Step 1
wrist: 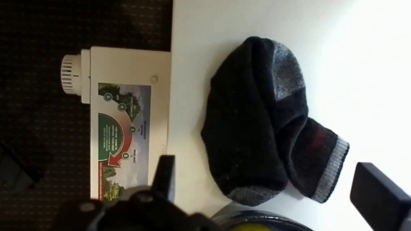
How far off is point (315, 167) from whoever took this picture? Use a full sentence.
Point (315, 167) lies at roughly 33.0 cm from the camera.
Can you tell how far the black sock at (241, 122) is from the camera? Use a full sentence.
The camera's distance to the black sock at (241, 122) comes out to 31.1 cm.
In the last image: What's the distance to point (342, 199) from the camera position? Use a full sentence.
Relative to the camera, point (342, 199) sits at a depth of 35.3 cm.
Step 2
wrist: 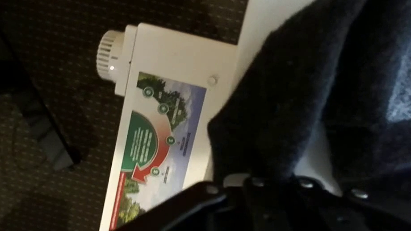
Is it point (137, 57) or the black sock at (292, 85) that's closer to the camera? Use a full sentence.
Looking at point (137, 57) and the black sock at (292, 85), what sits nearer the lens is the black sock at (292, 85).
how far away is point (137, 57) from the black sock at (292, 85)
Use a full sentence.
The direct distance between the black sock at (292, 85) and point (137, 57) works out to 24.9 cm.
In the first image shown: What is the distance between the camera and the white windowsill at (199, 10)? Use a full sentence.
Measured from the camera, the white windowsill at (199, 10) is 30.8 cm away.
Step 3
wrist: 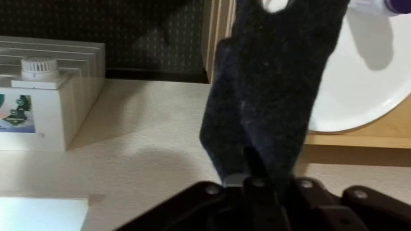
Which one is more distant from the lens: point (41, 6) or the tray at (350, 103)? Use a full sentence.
In this photo, of point (41, 6) and the tray at (350, 103), the more distant one is point (41, 6).
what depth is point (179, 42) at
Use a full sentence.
Point (179, 42) sits 119.6 cm from the camera.
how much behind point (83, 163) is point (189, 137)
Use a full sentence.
The range offset of point (189, 137) beyond point (83, 163) is 14.2 cm.
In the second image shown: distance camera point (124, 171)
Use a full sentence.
The camera sees point (124, 171) at a depth of 38.2 cm.
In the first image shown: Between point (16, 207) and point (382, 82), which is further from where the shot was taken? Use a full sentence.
Of point (382, 82) and point (16, 207), the one with the larger depth is point (16, 207).
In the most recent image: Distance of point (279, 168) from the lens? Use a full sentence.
The z-distance from the camera to point (279, 168) is 13.6 cm.
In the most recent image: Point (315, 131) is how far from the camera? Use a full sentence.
From where the picture was taken, point (315, 131) is about 52.8 cm away.
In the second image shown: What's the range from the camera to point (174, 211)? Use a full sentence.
The depth of point (174, 211) is 10.5 cm.
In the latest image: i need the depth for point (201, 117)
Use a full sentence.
Point (201, 117) is at a depth of 87.9 cm.
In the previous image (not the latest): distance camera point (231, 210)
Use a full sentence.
The z-distance from the camera to point (231, 210) is 11.9 cm.
